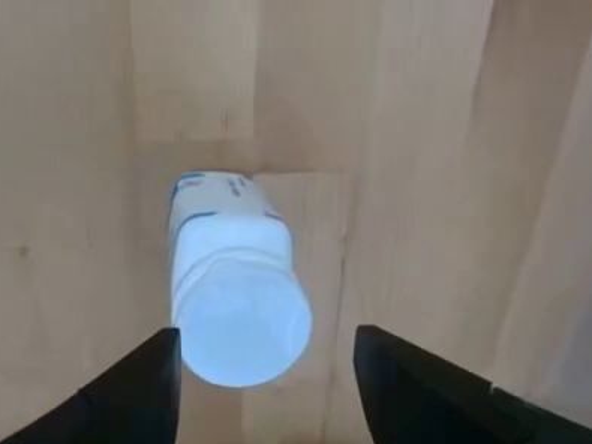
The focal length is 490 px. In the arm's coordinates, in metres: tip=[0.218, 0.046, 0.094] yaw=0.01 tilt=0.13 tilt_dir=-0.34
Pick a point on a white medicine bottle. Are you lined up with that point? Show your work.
White medicine bottle: pixel (237, 285)
Spot straight below the gripper: (259, 303)
Gap right in the picture ~ -0.005 m
Gap up in the picture ~ 0.005 m
Picture right, in the arm's axes = (cos(yaw), sin(yaw)) = (cos(0.01), sin(0.01)) = (1.000, 0.010)
Picture up, in the arm's axes = (-sin(yaw), cos(yaw)) = (-0.010, 1.000)
Move = gap right * picture right + gap up * picture up = -0.005 * (1.000, 0.010) + 0.005 * (-0.010, 1.000) = (-0.005, 0.005) m
Goal = tip + move = (0.218, 0.046) + (-0.005, 0.005) = (0.213, 0.051) m
Distance to move = sqrt((-0.005)**2 + 0.005**2) = 0.007 m
Lined up (within 0.02 m)? 0.007 < 0.02, so yes
